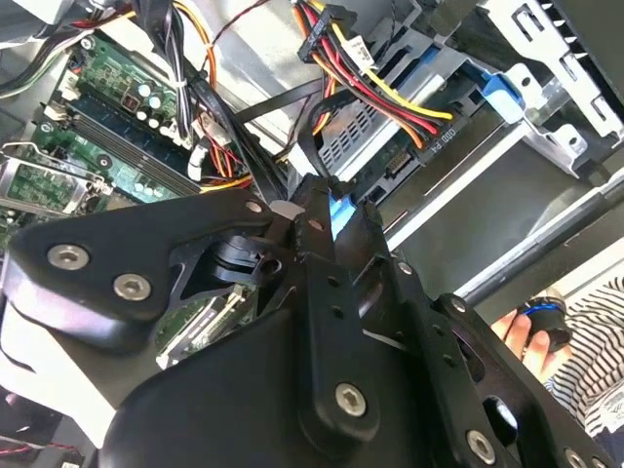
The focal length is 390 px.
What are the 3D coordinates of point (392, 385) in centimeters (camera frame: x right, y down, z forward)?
(1.7, 3.1, 7.8)

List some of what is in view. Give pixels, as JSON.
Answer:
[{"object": "thin blue-tipped wire connector", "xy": [338, 214]}]

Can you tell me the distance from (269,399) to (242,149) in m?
0.188

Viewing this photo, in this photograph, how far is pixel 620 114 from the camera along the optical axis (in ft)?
0.457

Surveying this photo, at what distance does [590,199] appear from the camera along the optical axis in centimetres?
16.2

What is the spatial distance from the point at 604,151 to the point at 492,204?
7.4 cm

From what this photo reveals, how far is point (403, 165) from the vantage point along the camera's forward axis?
0.164 metres

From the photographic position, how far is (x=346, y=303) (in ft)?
0.280

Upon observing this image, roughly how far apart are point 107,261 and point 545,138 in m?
0.183

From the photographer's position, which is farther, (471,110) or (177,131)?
(177,131)

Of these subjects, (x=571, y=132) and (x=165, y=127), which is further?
(x=165, y=127)

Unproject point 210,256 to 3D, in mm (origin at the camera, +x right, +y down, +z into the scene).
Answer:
(-26, 7, 103)

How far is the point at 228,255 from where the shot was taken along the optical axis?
4.08 inches

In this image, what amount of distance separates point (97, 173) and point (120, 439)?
0.298 m

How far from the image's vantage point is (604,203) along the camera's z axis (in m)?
0.159

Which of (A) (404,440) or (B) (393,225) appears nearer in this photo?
(A) (404,440)

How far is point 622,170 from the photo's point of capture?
0.501ft

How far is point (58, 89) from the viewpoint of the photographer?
0.841ft
